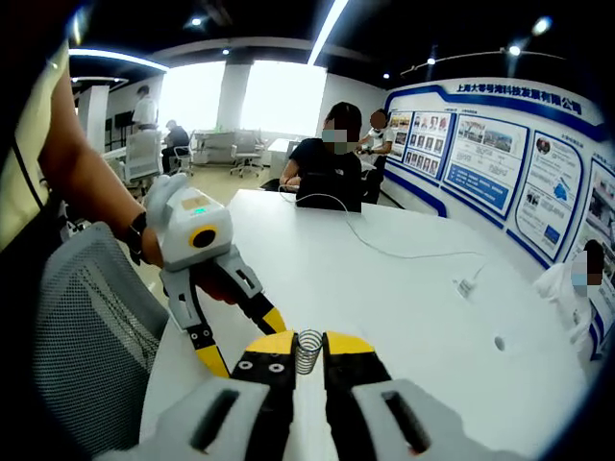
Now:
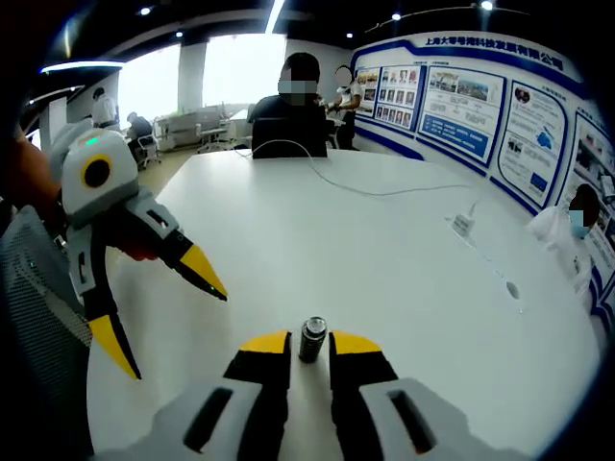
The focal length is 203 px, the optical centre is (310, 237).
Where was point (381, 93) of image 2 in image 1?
[411, 138]
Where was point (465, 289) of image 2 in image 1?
[457, 341]
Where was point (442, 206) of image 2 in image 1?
[453, 269]
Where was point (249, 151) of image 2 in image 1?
[293, 197]
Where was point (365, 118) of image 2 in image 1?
[394, 162]
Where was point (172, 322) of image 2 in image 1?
[243, 345]
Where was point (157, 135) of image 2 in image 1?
[192, 148]
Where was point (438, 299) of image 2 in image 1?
[434, 347]
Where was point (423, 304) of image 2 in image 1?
[422, 350]
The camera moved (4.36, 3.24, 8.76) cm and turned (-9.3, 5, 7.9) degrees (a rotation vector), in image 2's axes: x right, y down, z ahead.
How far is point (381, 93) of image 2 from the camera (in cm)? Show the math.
Same point in image 1: (411, 138)
Lens distortion: too large to triangulate
Depth ≈ 273.6 cm
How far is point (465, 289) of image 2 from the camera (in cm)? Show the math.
Same point in image 1: (457, 341)
Lens distortion: too large to triangulate
Depth ≈ 21.4 cm
